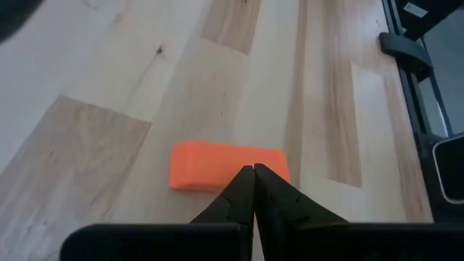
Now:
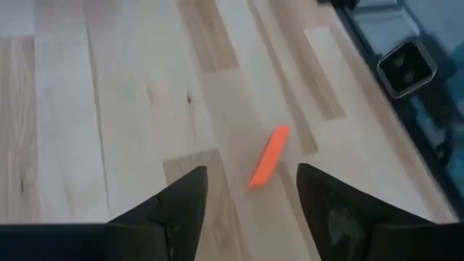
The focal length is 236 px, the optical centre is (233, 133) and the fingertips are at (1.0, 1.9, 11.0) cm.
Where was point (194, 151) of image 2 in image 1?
[116, 109]
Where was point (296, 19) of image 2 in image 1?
[348, 48]
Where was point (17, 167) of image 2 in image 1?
out of view
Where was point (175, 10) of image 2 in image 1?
out of view
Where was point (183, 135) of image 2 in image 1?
[117, 82]
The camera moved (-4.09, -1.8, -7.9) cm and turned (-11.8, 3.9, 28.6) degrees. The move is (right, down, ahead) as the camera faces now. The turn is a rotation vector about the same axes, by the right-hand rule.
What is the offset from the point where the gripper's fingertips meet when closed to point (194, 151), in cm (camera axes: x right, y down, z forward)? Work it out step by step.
Match in image 1: (116, 109)
Lens distortion: small
Without the rotation = (116, 109) rotated by (11.8, -3.9, -28.6) degrees = (84, 126)
Shift in x = 84 - 194 = -110 px
Pixels from centre = 84 - 233 = -149 px
Depth = (focal length * move right - pixels from centre * move ahead) / shift = (236 * (-4.09) - (-149) * (-7.9)) / (-110) = (-965.24 - 1177.1) / (-110) = -2142.34 / (-110) = 19.5 cm
Right of the camera = (x - centre x) * depth / focal length = (194 - 233) * 19.5 / 236 = -3.2 cm
Down from the camera = (y - centre y) * depth / focal length = (151 - 133) * 19.5 / 236 = 1.5 cm
From the fingertips = (right, down, depth) - fingertips = (-3.2, 1.5, 19.5) - (1.0, 1.9, 11.0) = (-4.2, -0.4, 8.5) cm
If I closed now, would that point be between the fingertips? no
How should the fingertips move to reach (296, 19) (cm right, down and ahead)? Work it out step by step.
Match in image 1: (348, 48)
Lens distortion: small
Without the rotation = (348, 48) rotated by (11.8, -3.9, -28.6) degrees = (270, -55)
Shift in y = -55 - 19 = -74 px
Pixels from centre = -55 - 133 = -188 px
Depth = (focal length * move down - pixels from centre * move ahead) / shift = (236 * (-1.8) - (-188) * (-7.9)) / (-74) = (-424.8 - 1485.2) / (-74) = -1910 / (-74) = 25.8 cm
Right of the camera = (x - centre x) * depth / focal length = (296 - 233) * 25.8 / 236 = 6.9 cm
Down from the camera = (y - centre y) * depth / focal length = (19 - 133) * 25.8 / 236 = -12.5 cm
From the fingertips = (right, down, depth) - fingertips = (6.9, -12.5, 25.8) - (1.0, 1.9, 11.0) = (5.9, -14.4, 14.8) cm
If I closed now, would that point be between the fingertips? no
